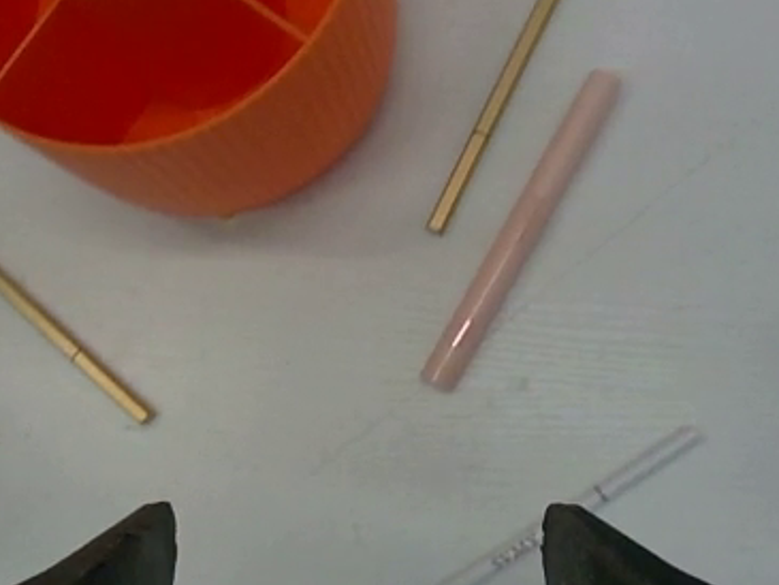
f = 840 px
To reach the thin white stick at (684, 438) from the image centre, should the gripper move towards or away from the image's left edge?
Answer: away from
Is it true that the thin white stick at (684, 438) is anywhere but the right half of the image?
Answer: no
